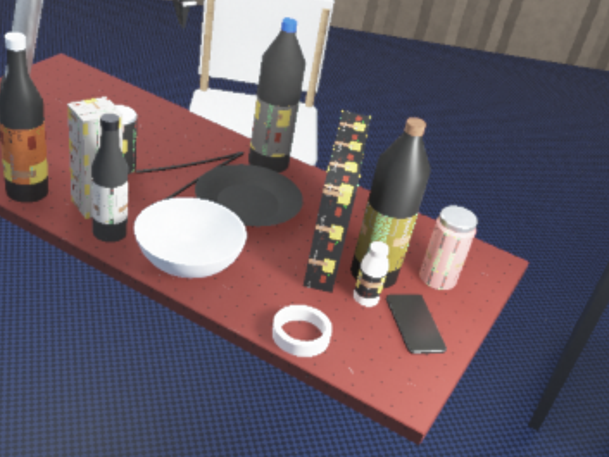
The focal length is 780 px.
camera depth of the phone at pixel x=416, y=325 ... 1.32 meters
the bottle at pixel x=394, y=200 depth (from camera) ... 1.28 meters
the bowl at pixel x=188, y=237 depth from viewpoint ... 1.41 meters
